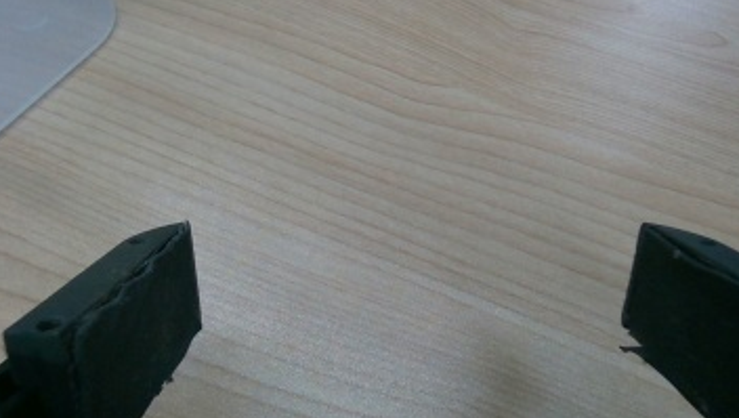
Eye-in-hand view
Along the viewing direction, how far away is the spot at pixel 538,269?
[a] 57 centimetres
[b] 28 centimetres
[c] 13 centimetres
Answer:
[c] 13 centimetres
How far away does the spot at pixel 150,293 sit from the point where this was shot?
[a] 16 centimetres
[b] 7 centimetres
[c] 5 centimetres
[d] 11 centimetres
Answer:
[b] 7 centimetres
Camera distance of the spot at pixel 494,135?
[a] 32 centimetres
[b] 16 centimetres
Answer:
[b] 16 centimetres
